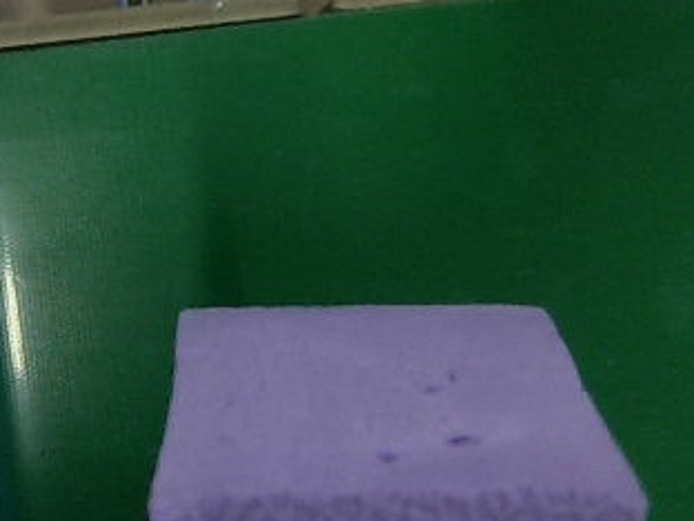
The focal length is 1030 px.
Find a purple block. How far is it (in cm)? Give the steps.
Location: (399, 493)
Edge pixels: (154, 490), (639, 490)
Size in pixels = 639 - 154 = 485 px
True size ~ 5.7 cm
Depth = focal length * true size / size in pixels = 1030 * 5.7 / 485 = 12.1 cm
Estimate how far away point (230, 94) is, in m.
0.207
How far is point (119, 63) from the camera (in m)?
0.206
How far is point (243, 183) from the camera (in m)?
0.209
